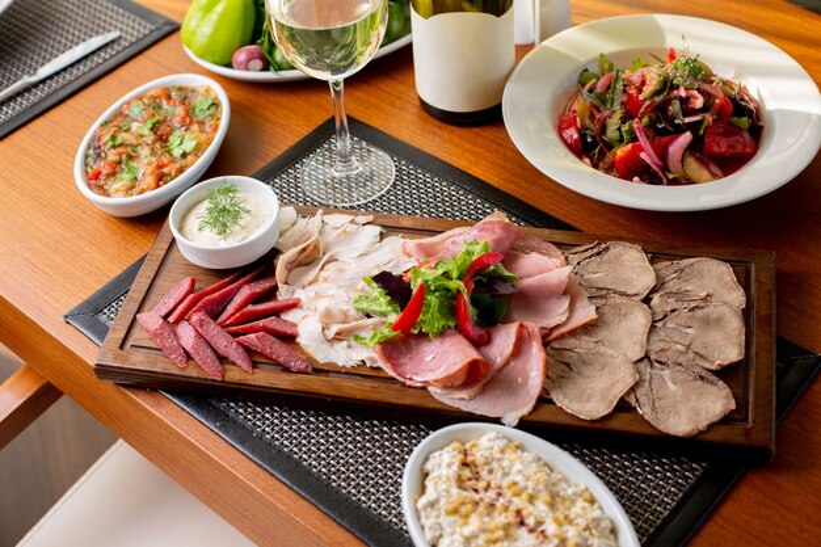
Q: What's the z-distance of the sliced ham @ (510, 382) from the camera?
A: 872 mm
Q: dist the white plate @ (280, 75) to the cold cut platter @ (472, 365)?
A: 388 mm
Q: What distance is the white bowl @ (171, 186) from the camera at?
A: 1037 mm
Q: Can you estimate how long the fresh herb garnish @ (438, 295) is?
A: 111 mm
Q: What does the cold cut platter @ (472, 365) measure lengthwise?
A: 436 mm
